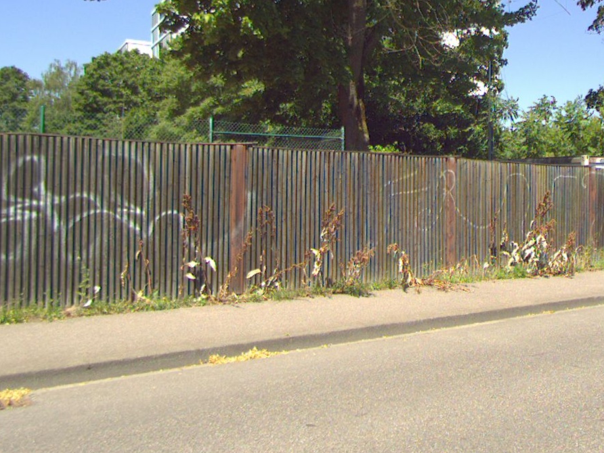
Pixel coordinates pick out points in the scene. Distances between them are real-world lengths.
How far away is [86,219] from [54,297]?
0.95 metres

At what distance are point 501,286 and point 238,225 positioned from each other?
4.07 metres

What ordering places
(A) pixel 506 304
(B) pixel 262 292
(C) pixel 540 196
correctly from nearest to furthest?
(A) pixel 506 304 → (B) pixel 262 292 → (C) pixel 540 196

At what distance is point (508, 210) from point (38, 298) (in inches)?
319

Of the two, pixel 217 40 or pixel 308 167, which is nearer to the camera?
pixel 308 167

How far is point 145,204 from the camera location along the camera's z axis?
29.1 feet

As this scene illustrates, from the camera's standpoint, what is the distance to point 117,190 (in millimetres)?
8695

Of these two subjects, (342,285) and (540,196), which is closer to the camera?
(342,285)

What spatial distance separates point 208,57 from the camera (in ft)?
61.5

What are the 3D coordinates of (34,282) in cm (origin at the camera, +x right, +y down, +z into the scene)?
(-310, 61, 826)

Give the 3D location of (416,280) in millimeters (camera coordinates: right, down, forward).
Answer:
(1819, 823, 10452)

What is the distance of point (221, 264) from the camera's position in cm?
939

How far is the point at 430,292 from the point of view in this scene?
31.0 feet

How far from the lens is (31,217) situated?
8.23 meters

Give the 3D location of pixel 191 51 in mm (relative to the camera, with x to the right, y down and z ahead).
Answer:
(-2974, -4570, 18320)

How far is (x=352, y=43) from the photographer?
2038 cm

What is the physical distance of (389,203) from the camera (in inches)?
427

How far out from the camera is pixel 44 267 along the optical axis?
8298mm

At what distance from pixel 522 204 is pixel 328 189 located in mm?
4396

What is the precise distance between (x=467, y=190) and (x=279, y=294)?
4.33 metres

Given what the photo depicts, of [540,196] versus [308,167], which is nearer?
[308,167]

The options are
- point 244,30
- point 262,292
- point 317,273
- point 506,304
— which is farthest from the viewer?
point 244,30

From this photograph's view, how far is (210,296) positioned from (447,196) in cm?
459
